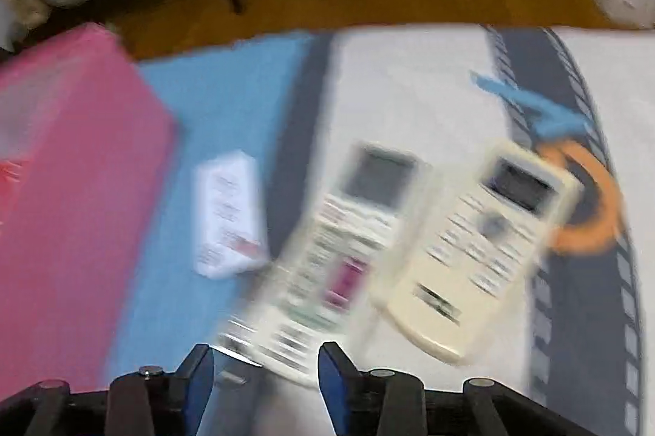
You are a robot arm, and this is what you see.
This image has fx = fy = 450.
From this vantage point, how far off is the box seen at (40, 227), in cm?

21.0 cm.

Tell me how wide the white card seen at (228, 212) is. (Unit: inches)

1.8 in.

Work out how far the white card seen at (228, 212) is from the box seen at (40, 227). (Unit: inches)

4.5 in.

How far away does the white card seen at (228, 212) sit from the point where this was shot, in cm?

27.5 cm.

